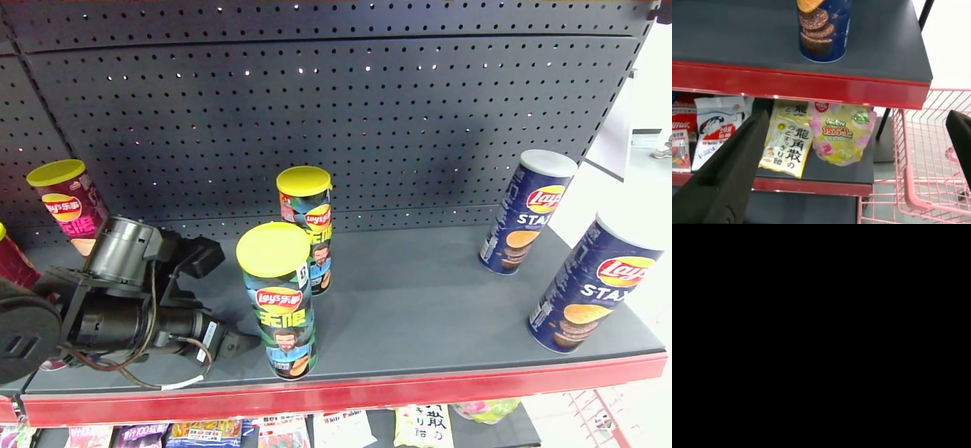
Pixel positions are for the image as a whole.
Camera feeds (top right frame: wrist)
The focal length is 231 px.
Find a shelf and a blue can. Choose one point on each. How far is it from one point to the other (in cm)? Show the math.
Shelf: pixel (755, 74), depth ≈ 29.9 cm
Blue can: pixel (822, 29), depth ≈ 26.3 cm
Difference in the image plane ≈ 10.0 cm
Depth difference = 29.9 − 26.3 = 3.6 cm
Total distance = √(difference in the image plane² + depth difference²) = √(10.0² + 3.6²) = 10.6 cm
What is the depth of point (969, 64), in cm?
182.9
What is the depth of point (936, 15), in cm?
215.1
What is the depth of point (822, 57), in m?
0.297
